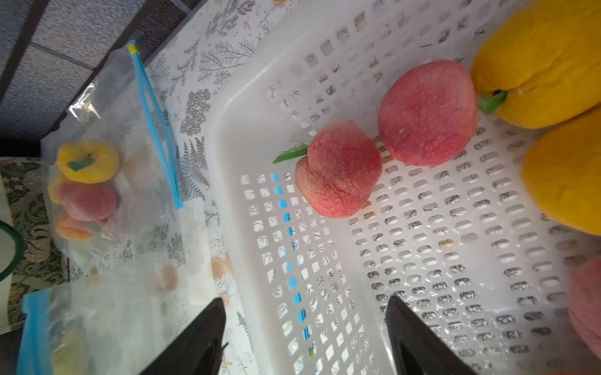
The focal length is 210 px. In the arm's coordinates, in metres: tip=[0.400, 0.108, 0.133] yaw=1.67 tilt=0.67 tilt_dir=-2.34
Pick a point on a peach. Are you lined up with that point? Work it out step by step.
Peach: at (340, 170)
Going straight down, the gripper lands at: (361, 250)
Gap right in the image ≈ 0.000 m
Gap up in the image ≈ 0.064 m
Image right, in the arm's axes = (cos(yaw), sin(yaw)) = (cos(1.67), sin(1.67)) = (-0.099, 0.995)
Image up, in the arm's axes = (-sin(yaw), cos(yaw)) = (-0.995, -0.099)
Move = gap right * image right + gap up * image up = 0.000 * (-0.099, 0.995) + 0.064 * (-0.995, -0.099) = (-0.064, -0.006) m
Goal = tip + move = (0.400, 0.108) + (-0.064, -0.006) = (0.336, 0.102) m
Distance to move = sqrt((-0.064)^2 + (-0.006)^2) = 0.064 m
Lined up (within 0.02 m)? 0.064 >= 0.02, so no
